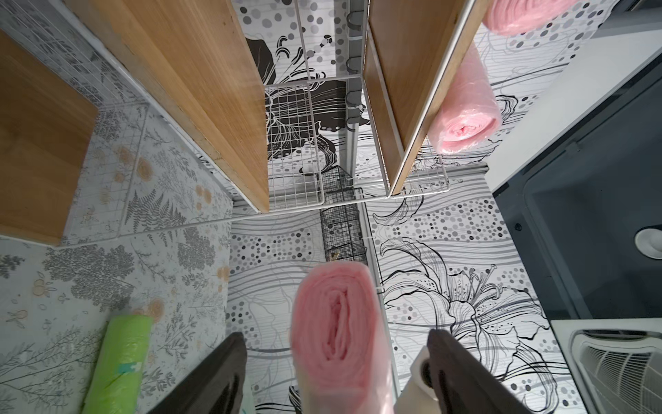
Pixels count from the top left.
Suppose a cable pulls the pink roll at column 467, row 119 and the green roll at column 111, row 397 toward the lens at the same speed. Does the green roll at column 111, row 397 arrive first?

no

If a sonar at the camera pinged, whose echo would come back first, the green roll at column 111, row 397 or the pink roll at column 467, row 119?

the pink roll

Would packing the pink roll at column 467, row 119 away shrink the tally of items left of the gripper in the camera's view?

no

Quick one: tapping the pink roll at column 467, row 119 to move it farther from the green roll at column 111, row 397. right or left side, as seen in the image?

left

